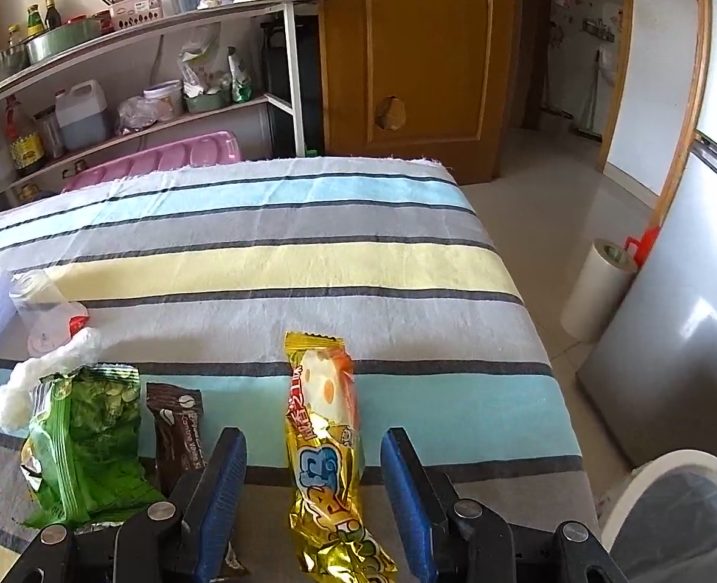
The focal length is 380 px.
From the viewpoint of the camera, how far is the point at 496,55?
1.157 metres

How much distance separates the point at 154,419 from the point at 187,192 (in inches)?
9.35

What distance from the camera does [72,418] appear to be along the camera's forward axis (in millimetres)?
98

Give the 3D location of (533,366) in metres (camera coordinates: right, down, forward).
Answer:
(0.090, 0.035, 0.173)

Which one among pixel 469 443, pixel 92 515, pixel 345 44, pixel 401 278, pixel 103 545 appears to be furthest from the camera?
pixel 345 44

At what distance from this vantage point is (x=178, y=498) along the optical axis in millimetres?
73

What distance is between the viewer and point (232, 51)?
3.192 ft

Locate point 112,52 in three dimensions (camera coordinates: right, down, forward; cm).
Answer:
(-76.2, -85.1, 86.1)

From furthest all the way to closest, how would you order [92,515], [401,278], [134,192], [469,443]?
[134,192] → [401,278] → [469,443] → [92,515]

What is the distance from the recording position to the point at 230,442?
0.099 m

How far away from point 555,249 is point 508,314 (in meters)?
1.201

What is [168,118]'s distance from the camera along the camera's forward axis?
991 millimetres

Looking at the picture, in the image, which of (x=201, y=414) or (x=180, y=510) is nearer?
(x=180, y=510)

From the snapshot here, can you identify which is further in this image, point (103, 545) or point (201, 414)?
point (201, 414)

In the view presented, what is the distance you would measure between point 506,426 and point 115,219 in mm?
330

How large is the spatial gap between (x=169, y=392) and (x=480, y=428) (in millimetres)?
134

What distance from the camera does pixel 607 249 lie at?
79.5 centimetres

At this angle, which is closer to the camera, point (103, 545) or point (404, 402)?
point (103, 545)

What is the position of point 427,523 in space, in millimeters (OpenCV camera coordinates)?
(17, 50, 70)

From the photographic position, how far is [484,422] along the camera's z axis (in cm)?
14.9

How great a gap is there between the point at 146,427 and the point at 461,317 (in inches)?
6.51

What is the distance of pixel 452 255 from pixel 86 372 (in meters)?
0.212

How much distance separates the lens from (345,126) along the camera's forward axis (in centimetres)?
113.0
